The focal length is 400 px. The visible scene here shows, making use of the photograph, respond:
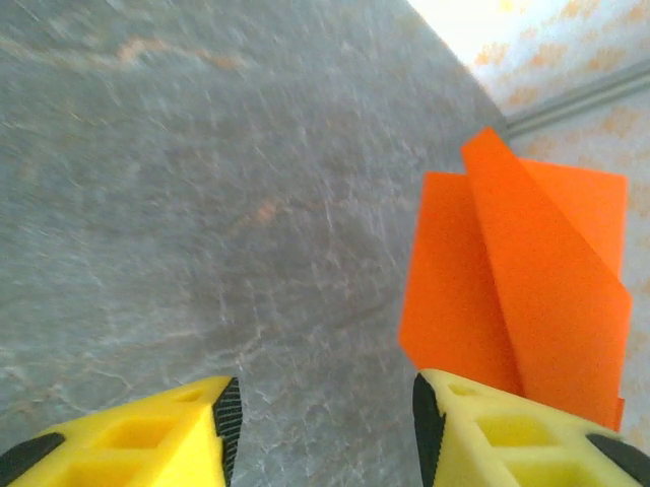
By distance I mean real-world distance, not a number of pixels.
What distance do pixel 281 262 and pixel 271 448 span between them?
10.8cm

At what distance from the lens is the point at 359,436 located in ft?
0.897

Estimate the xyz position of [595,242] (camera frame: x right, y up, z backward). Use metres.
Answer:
(0.120, 0.001, -0.173)

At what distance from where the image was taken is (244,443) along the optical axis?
0.685 ft

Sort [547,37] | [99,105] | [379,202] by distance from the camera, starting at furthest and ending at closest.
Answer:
[547,37] > [379,202] > [99,105]

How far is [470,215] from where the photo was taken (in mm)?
195

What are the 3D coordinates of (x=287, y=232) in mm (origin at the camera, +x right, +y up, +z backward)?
(-21, 8, -265)

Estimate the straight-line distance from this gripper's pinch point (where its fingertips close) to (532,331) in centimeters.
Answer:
11.7

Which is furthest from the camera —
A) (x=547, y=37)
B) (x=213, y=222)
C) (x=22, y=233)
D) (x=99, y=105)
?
(x=547, y=37)

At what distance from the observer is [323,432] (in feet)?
0.822

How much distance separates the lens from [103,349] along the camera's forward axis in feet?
0.557

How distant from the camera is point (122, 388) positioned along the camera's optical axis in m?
0.172

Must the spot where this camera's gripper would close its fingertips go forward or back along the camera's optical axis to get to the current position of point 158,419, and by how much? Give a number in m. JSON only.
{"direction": "back", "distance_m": 0.021}

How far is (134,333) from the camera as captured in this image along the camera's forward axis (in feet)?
0.593

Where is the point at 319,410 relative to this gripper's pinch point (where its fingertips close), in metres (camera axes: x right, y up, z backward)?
(-0.002, -0.070, -0.159)

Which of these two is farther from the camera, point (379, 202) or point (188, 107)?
point (379, 202)

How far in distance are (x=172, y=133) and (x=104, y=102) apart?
35mm

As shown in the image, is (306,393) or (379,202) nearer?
(306,393)

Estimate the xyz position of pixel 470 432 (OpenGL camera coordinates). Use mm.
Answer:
(24, -30, -63)

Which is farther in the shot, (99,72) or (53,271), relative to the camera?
(99,72)

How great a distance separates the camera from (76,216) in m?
0.173

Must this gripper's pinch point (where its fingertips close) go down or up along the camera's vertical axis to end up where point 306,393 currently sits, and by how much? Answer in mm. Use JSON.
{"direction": "down", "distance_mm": 58}

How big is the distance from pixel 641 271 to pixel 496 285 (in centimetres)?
58.8

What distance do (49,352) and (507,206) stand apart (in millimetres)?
199

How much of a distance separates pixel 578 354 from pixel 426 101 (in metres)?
0.385

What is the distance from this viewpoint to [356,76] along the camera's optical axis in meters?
0.373

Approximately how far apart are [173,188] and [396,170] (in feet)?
0.784
